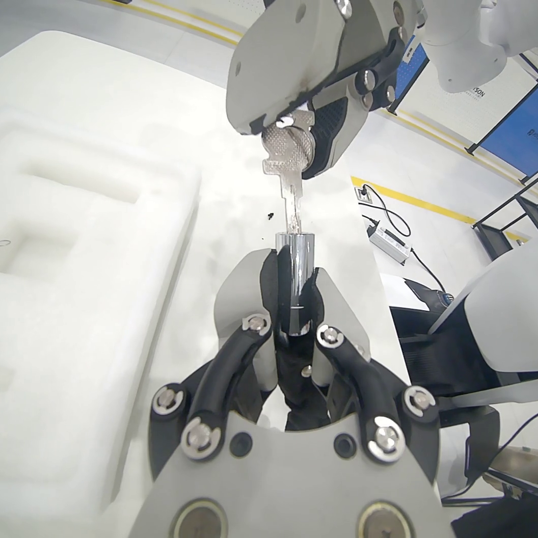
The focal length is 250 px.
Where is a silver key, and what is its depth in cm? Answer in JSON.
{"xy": [290, 146], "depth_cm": 10.8}
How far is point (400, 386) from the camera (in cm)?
7.5
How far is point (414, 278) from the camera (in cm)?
143.7
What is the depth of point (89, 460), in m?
0.12
